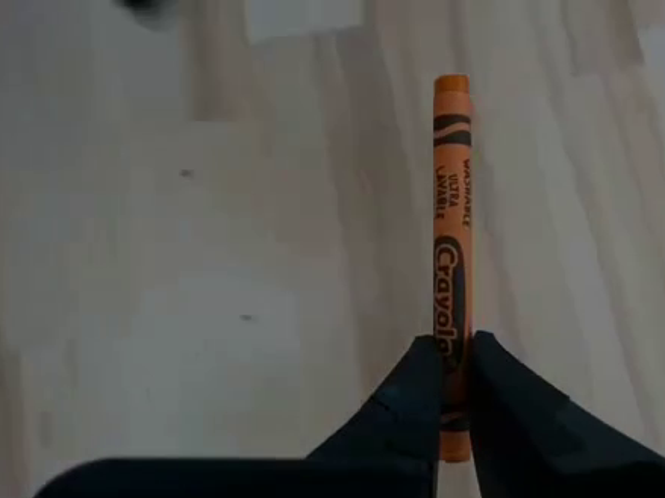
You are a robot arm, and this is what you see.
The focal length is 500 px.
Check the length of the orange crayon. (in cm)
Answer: 8.0 cm
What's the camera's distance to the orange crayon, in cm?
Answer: 10.3 cm
